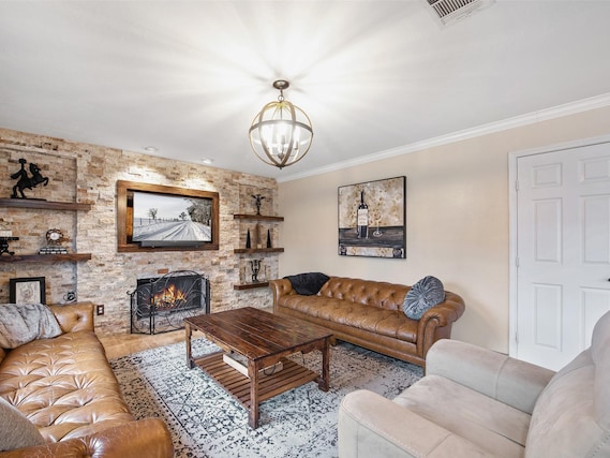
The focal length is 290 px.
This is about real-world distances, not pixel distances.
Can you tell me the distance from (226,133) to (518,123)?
3192mm

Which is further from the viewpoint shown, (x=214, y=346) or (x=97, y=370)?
(x=214, y=346)

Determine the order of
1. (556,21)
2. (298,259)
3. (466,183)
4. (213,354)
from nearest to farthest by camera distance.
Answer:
(556,21) < (213,354) < (466,183) < (298,259)

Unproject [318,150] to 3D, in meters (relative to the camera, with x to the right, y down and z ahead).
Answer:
(0.20, -1.12, 4.15)

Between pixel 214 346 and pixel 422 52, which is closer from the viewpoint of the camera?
pixel 422 52

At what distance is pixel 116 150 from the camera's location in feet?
13.2

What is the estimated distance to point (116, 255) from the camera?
13.1 ft

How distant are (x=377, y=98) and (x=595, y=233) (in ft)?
7.63

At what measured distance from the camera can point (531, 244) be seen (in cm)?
300

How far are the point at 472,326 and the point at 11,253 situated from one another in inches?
210

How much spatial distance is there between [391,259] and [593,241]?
2036 millimetres

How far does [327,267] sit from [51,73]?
13.4 feet

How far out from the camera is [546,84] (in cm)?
240

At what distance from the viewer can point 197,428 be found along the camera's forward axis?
203cm

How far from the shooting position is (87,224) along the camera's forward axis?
3.76m

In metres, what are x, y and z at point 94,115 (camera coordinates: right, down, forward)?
(-2.14, -1.15, 2.91)

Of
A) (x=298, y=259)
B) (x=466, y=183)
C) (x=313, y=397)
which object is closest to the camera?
(x=313, y=397)

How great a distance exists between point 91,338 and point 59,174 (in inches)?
92.5

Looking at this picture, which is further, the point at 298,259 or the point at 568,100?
the point at 298,259

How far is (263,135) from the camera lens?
2.17 metres

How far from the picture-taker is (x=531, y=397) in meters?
1.46

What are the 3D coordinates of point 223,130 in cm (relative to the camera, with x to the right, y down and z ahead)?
(-94, -114, 333)

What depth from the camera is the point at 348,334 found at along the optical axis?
341 cm
